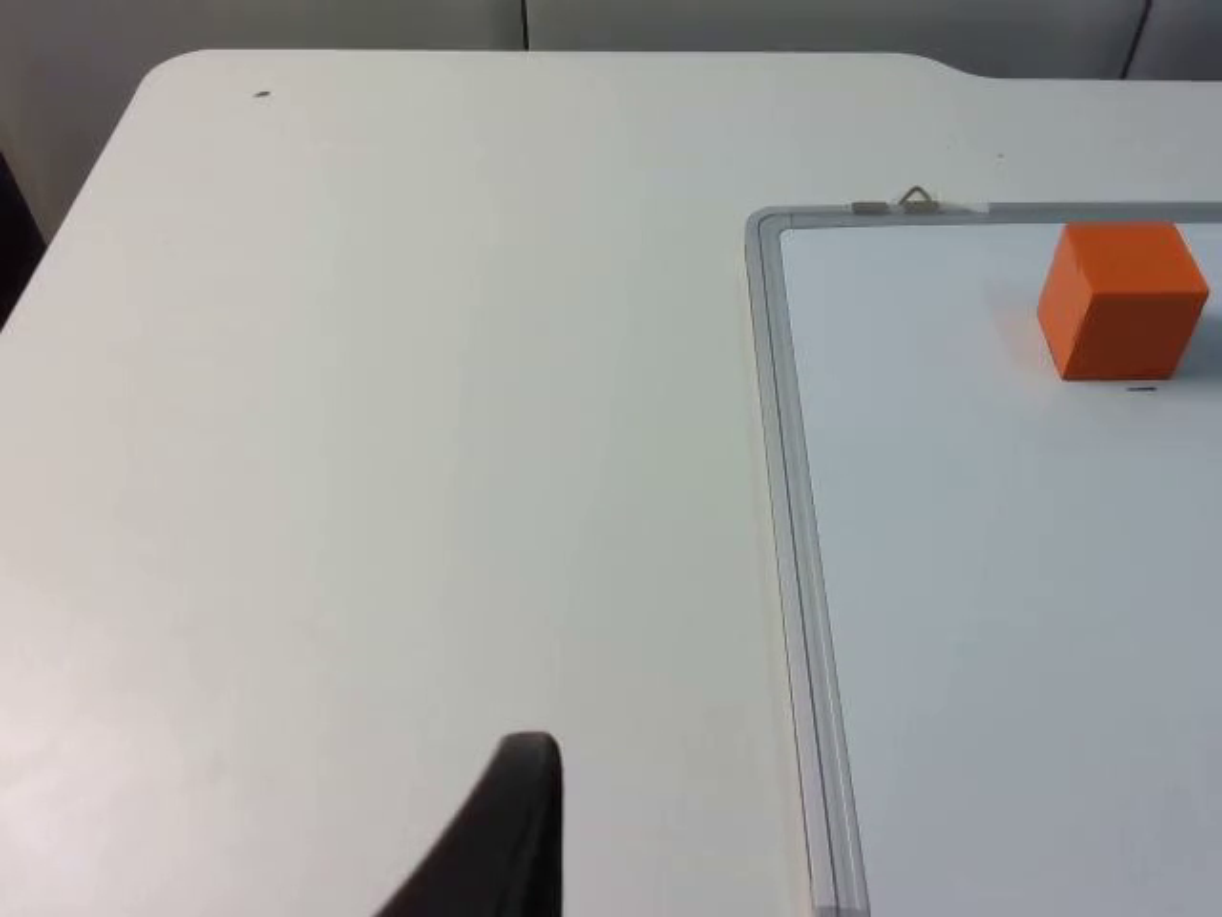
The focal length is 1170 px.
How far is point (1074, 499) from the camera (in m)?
0.488
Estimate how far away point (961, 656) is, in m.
0.439
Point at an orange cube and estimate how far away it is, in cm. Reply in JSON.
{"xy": [1121, 300], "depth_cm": 49.5}
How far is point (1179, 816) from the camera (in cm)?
39.6
